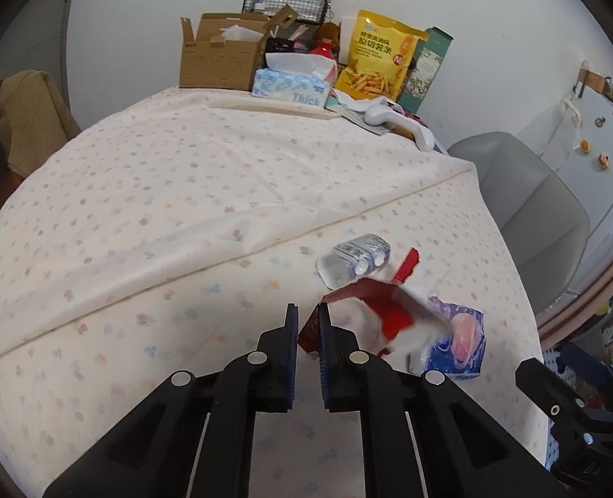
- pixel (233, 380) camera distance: 2.6 inches.
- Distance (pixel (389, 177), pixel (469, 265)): 5.8 inches.
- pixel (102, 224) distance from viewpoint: 6.0 inches.
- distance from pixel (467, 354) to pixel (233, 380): 6.5 inches.
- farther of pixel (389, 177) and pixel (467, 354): Pixel (389, 177).
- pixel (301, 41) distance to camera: 22.4 inches.
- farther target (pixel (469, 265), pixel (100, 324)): Pixel (469, 265).
